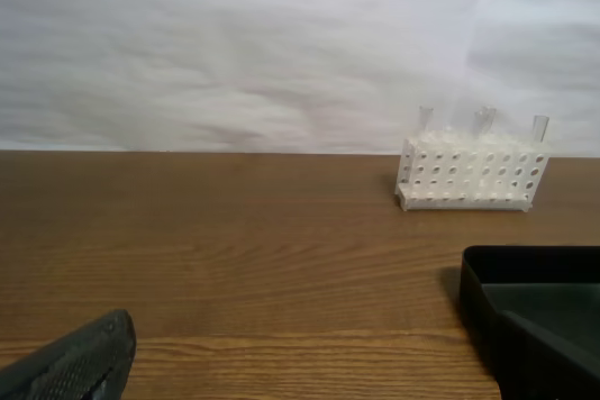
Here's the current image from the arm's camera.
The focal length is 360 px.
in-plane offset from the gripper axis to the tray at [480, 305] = Right 13.7 cm and down 13.8 cm.
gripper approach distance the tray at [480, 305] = 16.4 cm.
